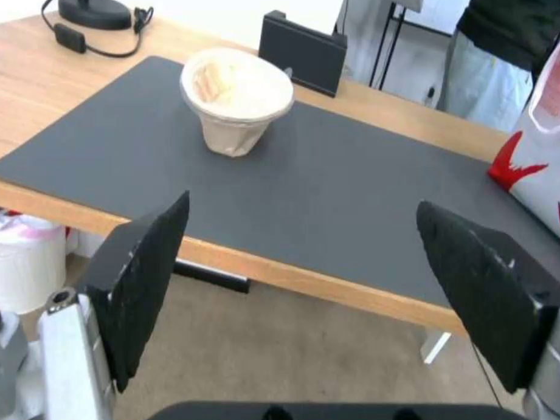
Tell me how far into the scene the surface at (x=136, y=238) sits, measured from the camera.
9.6 centimetres

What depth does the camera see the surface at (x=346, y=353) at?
120.7 centimetres

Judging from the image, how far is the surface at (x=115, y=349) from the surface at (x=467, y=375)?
158.5 centimetres

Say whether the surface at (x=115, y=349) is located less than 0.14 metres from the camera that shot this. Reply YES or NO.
YES

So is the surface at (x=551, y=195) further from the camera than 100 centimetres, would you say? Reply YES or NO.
NO

